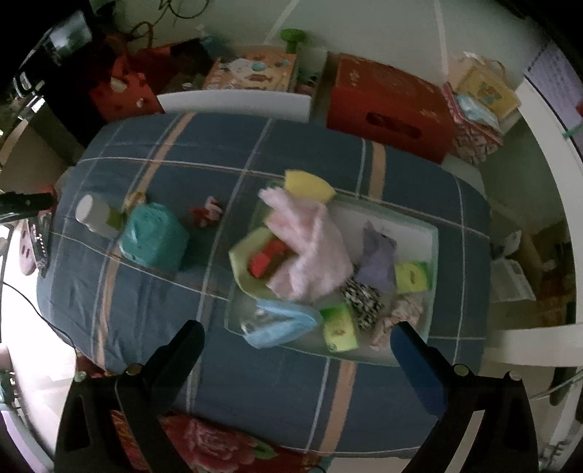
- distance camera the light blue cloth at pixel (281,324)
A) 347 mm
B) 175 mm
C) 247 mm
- C)
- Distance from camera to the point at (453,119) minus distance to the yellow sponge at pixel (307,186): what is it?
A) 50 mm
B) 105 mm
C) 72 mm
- B)
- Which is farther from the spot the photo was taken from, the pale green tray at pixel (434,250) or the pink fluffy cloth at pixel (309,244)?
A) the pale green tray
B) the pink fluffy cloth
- A)
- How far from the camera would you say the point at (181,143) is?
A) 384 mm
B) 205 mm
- A)
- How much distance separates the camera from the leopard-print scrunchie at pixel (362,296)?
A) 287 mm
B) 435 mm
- A)
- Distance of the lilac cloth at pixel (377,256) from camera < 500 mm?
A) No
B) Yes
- B)
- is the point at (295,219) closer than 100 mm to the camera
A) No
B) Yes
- A)
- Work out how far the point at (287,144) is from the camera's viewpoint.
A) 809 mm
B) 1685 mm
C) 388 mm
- C)
